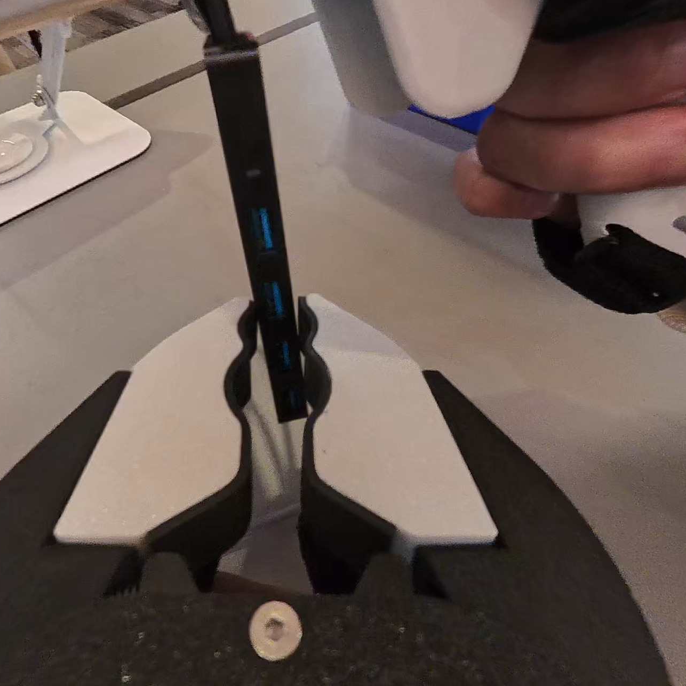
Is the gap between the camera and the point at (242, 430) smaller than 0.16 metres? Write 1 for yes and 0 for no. 1
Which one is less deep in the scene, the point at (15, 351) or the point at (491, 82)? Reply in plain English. Of the point at (15, 351) and the point at (491, 82), the camera is closer to the point at (491, 82).
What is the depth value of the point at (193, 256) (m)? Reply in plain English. The point at (193, 256) sits 0.273 metres from the camera.
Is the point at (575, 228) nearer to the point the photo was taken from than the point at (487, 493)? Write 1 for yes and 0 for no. 0
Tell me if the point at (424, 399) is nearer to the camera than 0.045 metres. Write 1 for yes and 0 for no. 0
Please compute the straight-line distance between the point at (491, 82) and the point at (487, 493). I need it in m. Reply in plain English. The estimated distance from the point at (487, 493) to the point at (491, 82) is 0.073 metres.
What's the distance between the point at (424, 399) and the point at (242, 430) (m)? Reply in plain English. The 3D distance between the point at (424, 399) and the point at (242, 430) comes to 0.037 metres.
